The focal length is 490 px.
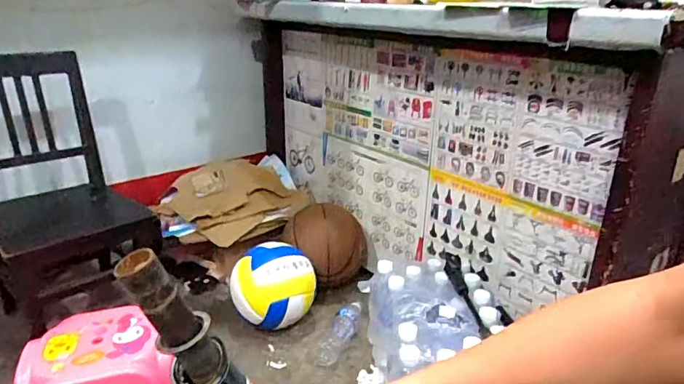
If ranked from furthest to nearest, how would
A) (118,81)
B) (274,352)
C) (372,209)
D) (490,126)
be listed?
(118,81), (372,209), (274,352), (490,126)

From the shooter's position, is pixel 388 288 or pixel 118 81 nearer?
pixel 388 288

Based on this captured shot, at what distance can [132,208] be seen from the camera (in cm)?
126.5

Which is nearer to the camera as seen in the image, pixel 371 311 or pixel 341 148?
pixel 371 311

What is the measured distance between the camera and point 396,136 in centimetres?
122.1

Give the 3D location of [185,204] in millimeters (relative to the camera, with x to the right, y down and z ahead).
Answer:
(-448, 36, 1400)

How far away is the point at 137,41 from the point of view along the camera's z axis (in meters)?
1.46

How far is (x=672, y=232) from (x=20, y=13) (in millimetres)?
1657

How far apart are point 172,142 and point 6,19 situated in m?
0.60

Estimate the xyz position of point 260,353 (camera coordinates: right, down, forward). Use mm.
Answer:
(-185, 369, 1116)

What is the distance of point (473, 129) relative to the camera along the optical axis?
3.418 ft

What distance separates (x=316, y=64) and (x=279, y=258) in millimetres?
587

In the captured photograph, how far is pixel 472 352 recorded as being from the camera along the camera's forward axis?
0.40 m

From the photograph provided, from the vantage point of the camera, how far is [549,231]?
3.145ft

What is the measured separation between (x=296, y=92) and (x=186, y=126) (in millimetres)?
450

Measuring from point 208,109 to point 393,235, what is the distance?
84.6cm

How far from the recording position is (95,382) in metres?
0.82

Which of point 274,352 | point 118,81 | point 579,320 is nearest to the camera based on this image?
point 579,320

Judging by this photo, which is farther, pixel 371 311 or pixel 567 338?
pixel 371 311

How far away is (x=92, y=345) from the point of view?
877mm

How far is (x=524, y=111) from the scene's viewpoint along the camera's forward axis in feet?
3.09

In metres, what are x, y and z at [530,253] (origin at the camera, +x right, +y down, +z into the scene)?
(0.385, 0.126, 1.000)

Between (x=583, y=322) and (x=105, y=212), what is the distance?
47.32 inches
